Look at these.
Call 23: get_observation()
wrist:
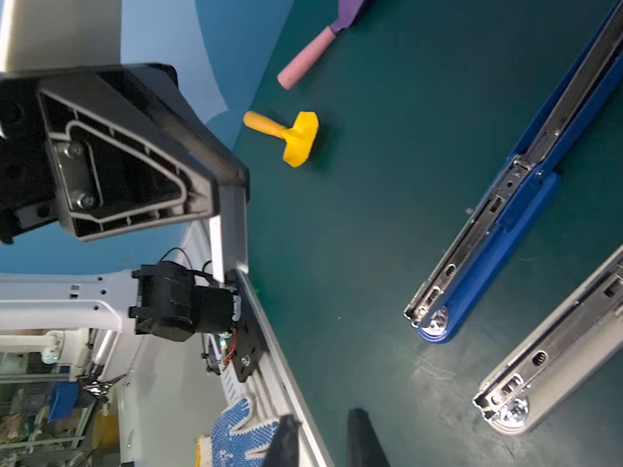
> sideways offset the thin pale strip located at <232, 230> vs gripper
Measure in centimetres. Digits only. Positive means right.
-3
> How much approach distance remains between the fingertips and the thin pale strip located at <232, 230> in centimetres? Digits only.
6
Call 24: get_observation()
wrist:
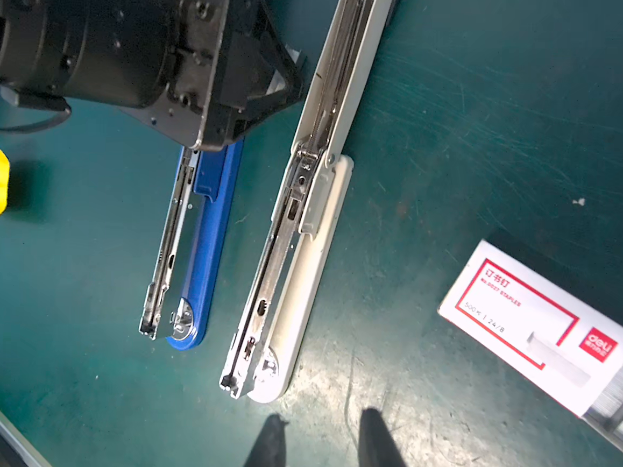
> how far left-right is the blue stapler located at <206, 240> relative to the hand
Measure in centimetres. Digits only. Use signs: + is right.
-7
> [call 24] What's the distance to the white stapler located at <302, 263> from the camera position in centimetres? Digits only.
22
